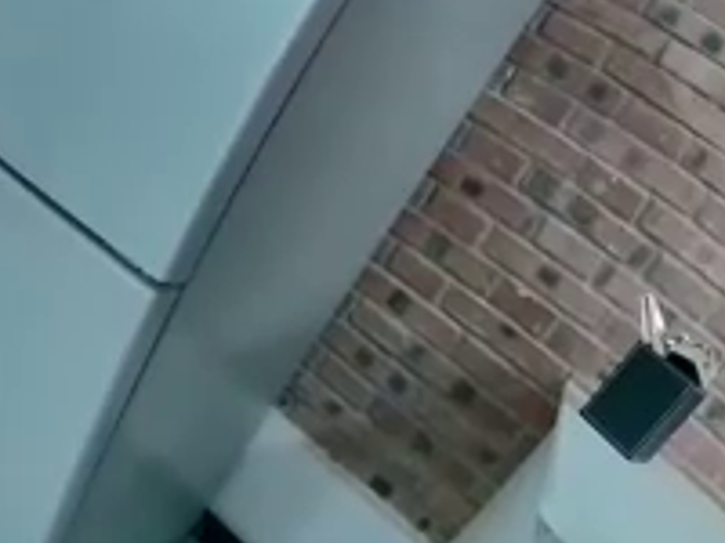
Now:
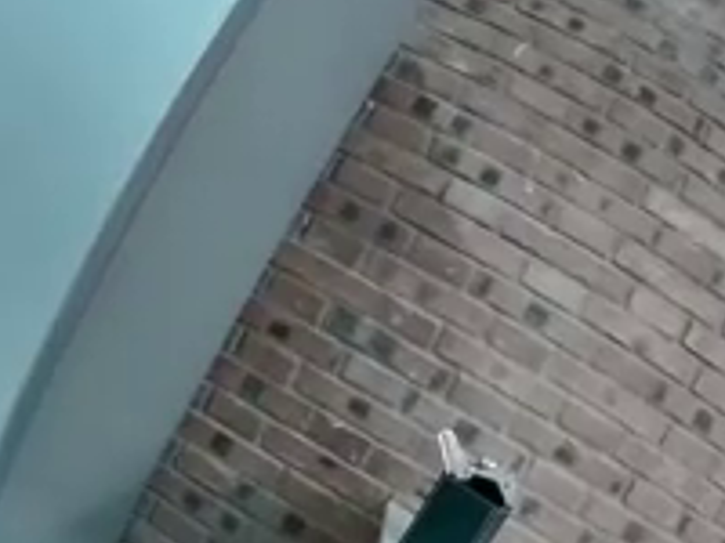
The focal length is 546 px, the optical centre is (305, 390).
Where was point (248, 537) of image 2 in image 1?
[415, 400]
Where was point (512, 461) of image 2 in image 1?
[709, 352]
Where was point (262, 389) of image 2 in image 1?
[448, 248]
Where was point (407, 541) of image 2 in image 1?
[590, 412]
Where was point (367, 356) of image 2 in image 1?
[564, 223]
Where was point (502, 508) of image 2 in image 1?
[695, 392]
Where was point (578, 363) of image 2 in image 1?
out of view
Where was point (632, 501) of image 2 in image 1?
out of view
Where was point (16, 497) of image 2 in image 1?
[203, 289]
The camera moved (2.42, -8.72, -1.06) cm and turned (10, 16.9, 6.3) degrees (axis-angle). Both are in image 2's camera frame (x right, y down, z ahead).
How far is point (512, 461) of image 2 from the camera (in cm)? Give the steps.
Match in image 1: (709, 352)
Lens distortion: too large to triangulate
Depth ≈ 90.9 cm
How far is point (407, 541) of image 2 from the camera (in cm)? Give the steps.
Match in image 1: (590, 412)
Lens distortion: too large to triangulate
Depth ≈ 70.2 cm
